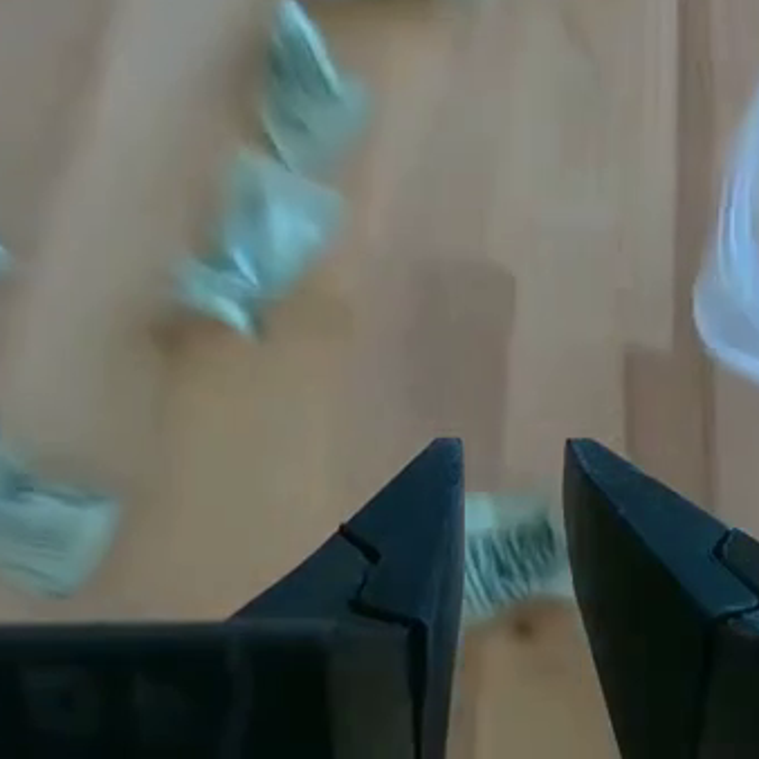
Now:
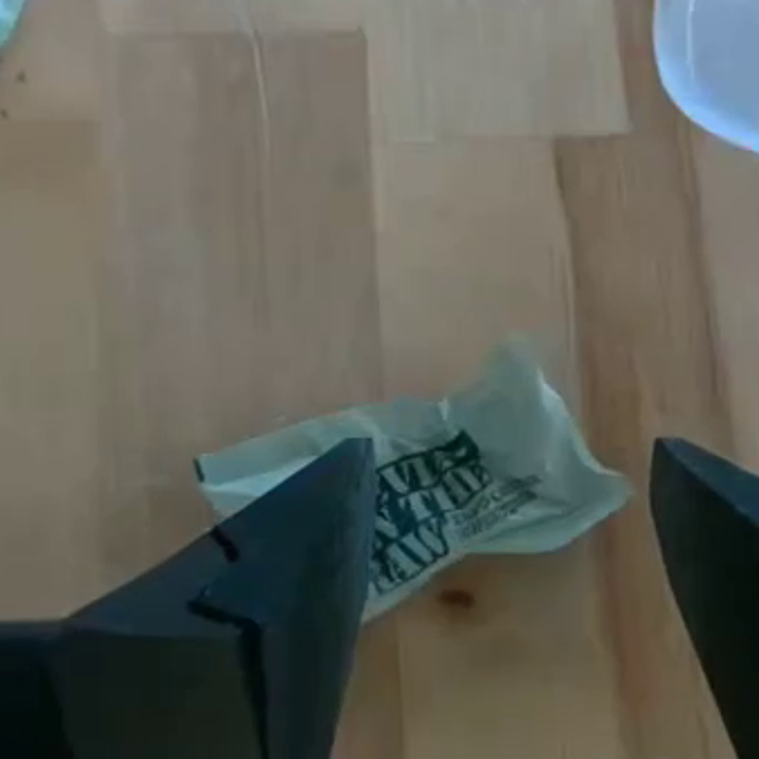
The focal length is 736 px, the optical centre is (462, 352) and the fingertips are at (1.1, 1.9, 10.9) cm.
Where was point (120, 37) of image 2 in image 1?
[378, 258]
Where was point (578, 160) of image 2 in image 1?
[639, 363]
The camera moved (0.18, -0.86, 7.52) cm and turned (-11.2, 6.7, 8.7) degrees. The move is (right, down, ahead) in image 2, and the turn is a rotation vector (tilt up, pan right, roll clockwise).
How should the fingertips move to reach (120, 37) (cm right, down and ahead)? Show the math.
Same point in image 1: (378, 258)
Lens distortion: small
With the camera's turn undone = (378, 258) rotated by (11.2, -6.7, -8.7) degrees = (258, 124)
Parallax in x = 258 - 120 = 138 px
Pixels from centre = 258 - 462 = -204 px
Depth = (focal length × move right - pixels from centre × move ahead) / parallax = (736 × 0.18 - (-204) × 7.52) / 138 = (132.48 - (-1534.08)) / 138 = 1666.56 / 138 = 12.1 cm
Right of the camera = (x - centre x) × depth / focal length = (120 - 462) × 12.1 / 736 = -5.6 cm
Down from the camera = (y - centre y) × depth / focal length = (37 - 352) × 12.1 / 736 = -5.2 cm
Offset = (right, down, depth) - fingertips = (-5.6, -5.2, 12.1) - (1.1, 1.9, 10.9) = (-6.7, -7.1, 1.2) cm
Would closing now pinch that exact spot? no
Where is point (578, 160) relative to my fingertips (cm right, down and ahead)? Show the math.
Same point in image 1: (639, 363)
Lens distortion: small
With the camera's turn undone = (639, 363) rotated by (11.2, -6.7, -8.7) degrees = (541, 199)
Parallax in y = 199 - 160 = 39 px
Pixels from centre = 199 - 352 = -153 px
Depth = (focal length × move down - pixels from centre × move ahead) / parallax = (736 × (-0.86) - (-153) × 7.52) / 39 = (-632.96 - (-1150.56)) / 39 = 517.6 / 39 = 13.3 cm
Right of the camera = (x - centre x) × depth / focal length = (578 - 462) × 13.3 / 736 = 2.1 cm
Down from the camera = (y - centre y) × depth / focal length = (160 - 352) × 13.3 / 736 = -3.5 cm
Offset = (right, down, depth) - fingertips = (2.1, -3.5, 13.3) - (1.1, 1.9, 10.9) = (1.0, -5.4, 2.4) cm
Would closing now pinch that exact spot? no
